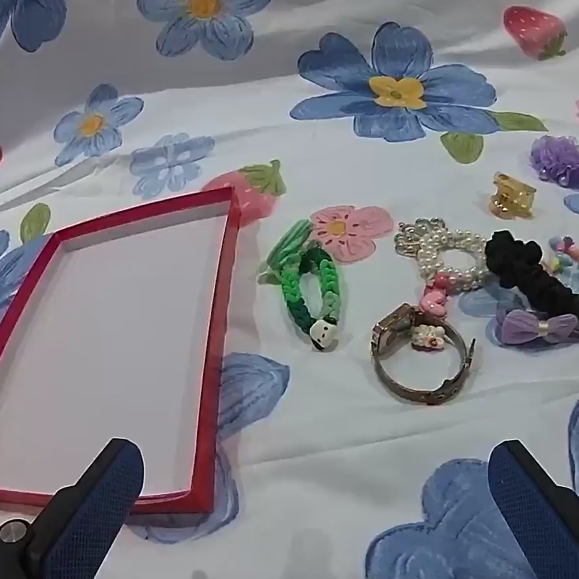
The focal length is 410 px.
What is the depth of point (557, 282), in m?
0.22
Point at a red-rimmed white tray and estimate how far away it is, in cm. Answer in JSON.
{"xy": [107, 343], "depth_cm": 28.7}
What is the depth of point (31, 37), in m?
0.37
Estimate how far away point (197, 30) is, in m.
0.43
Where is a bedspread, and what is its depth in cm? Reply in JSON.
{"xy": [355, 72], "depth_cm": 49.9}
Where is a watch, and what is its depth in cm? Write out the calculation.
Location: (396, 328)
Endpoints: (372, 335), (466, 379)
Span in the image = sqrt((466 - 372)^2 + (379 - 335)^2) = 104 px
Physical span: about 6.0 cm
Distance = focal length * physical span / span in the image = 410 * 6.0 / 104 = 23.7 cm
